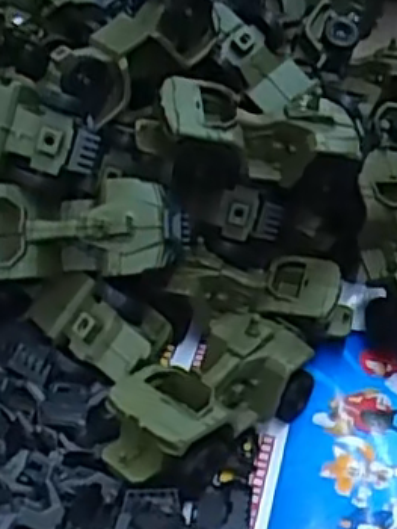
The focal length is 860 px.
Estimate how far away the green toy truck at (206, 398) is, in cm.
67.3
